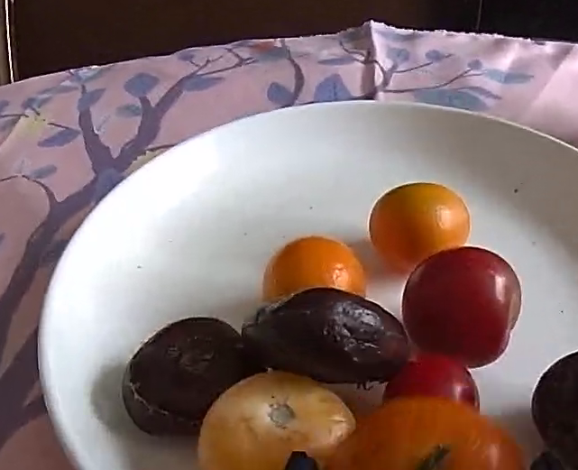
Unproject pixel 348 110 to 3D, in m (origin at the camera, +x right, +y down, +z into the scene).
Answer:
(0.029, -0.066, 0.289)

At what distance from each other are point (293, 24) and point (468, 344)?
0.927m

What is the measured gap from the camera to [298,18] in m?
0.981

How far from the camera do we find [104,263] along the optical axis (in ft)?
0.690

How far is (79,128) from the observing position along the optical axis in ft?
1.164

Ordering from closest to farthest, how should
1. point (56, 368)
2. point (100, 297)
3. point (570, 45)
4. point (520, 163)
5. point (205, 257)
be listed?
point (56, 368) < point (100, 297) < point (205, 257) < point (520, 163) < point (570, 45)

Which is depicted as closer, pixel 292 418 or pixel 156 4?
pixel 292 418

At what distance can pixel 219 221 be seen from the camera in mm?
253

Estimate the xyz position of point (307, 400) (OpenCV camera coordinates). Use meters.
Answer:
(0.004, 0.042, 0.137)

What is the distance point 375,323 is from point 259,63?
1.024ft

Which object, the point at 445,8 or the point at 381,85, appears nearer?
the point at 381,85

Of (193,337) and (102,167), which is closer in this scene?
(193,337)

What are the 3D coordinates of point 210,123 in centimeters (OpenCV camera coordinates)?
(-5.1, -7.1, 34.6)

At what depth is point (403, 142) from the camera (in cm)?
28.4

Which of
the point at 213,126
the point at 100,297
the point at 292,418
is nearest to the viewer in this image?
the point at 292,418

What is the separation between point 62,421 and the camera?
0.456ft

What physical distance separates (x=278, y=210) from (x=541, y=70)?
0.290 metres

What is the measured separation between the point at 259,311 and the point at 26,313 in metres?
0.132

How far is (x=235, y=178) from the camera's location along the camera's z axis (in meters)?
0.266

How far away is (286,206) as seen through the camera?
0.263 meters

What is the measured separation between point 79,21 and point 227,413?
3.230ft

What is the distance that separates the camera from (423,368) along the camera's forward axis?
15.0cm

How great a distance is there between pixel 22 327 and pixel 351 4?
913mm
